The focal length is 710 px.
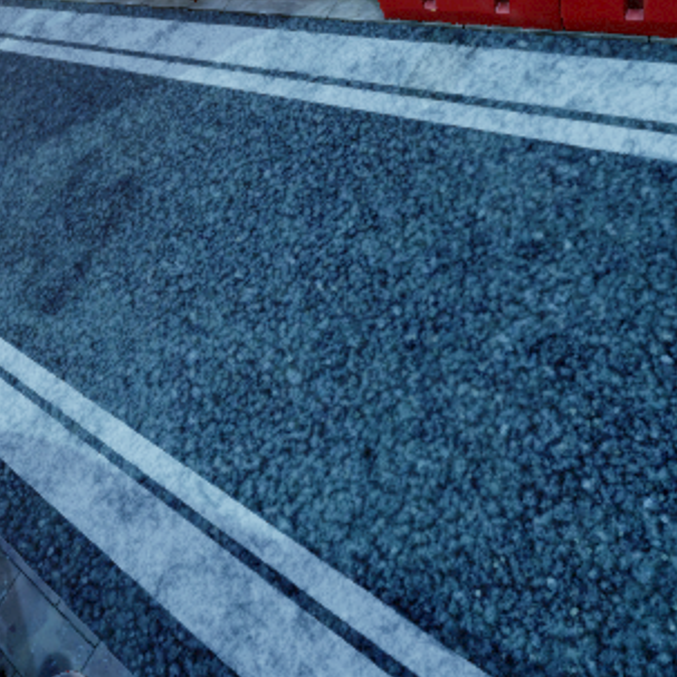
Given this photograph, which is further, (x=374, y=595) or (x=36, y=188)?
(x=36, y=188)

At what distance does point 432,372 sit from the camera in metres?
4.18

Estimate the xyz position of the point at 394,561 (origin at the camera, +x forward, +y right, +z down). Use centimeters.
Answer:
(385, 24, 110)

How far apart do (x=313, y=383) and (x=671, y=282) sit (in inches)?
78.2

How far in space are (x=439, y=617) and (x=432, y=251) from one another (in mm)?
2030

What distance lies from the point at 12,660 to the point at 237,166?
3693mm

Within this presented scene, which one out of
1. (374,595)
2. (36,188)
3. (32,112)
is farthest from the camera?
(32,112)

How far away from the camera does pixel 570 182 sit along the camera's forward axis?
435 centimetres

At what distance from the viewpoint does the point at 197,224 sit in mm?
5366

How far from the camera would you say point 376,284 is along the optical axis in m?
4.55

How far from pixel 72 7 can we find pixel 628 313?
7027 mm

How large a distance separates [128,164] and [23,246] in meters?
1.23

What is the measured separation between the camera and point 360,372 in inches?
171

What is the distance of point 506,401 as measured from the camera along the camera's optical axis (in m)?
3.97

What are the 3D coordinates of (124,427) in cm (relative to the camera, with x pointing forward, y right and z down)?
(482, -148, 59)

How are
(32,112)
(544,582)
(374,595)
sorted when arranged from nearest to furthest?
1. (544,582)
2. (374,595)
3. (32,112)

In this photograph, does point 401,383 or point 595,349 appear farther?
point 401,383

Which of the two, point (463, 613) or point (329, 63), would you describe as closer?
point (463, 613)

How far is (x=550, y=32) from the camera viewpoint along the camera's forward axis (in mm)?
4842

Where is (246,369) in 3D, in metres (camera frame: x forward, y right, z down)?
(4.65, -0.62, 0.18)

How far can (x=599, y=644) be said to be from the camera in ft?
11.2

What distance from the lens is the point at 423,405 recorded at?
13.5 ft

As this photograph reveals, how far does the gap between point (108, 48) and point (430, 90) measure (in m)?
3.82
